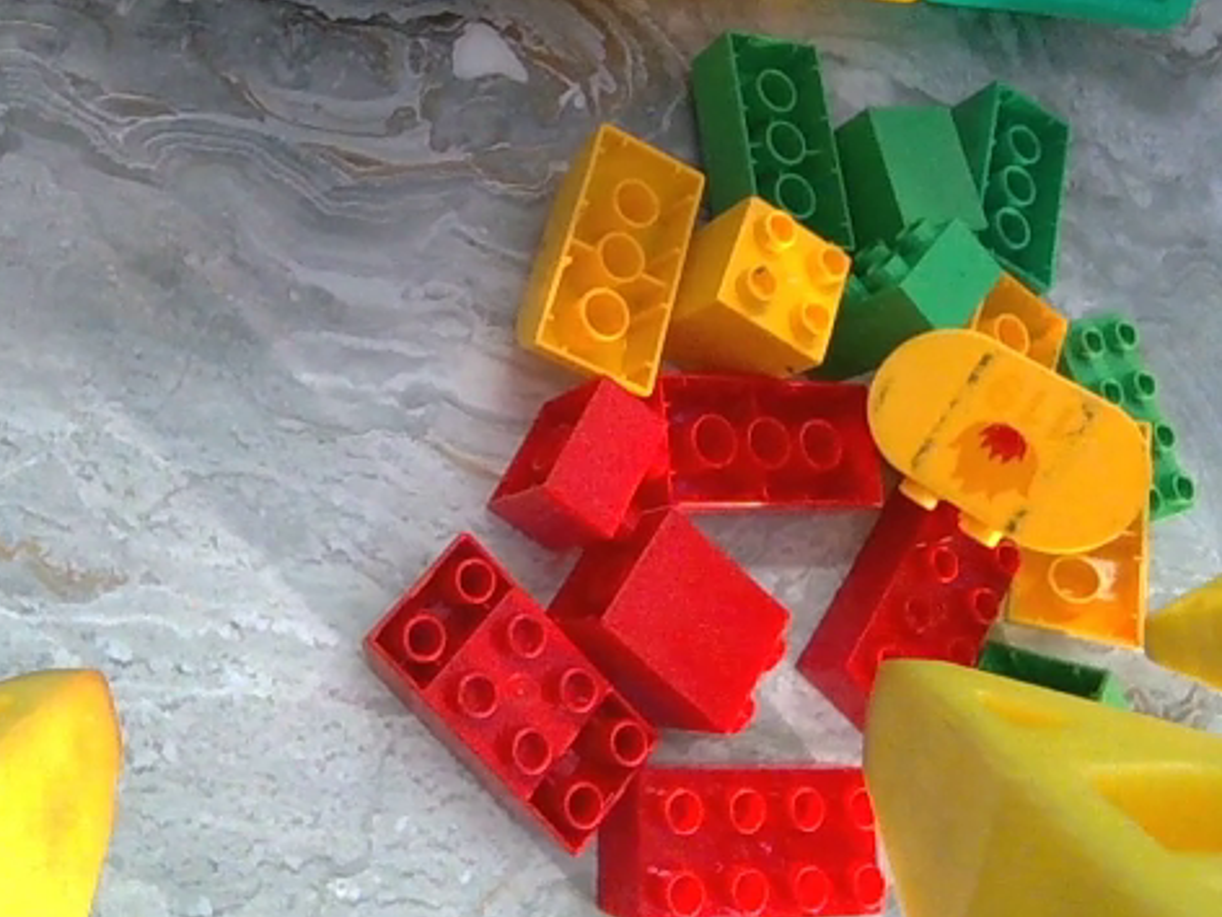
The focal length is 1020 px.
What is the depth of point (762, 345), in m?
0.244
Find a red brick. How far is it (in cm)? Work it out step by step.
Location: (630, 690)
Edges: (599, 546), (755, 702)
Size in the image = √((755 - 599)² + (702 - 546)²) = 221 px
Real size ≈ 4.7 cm
Depth = focal length × real size / size in the image = 1020 × 4.7 / 221 = 21.7 cm
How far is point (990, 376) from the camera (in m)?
0.239
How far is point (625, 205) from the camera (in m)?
0.258
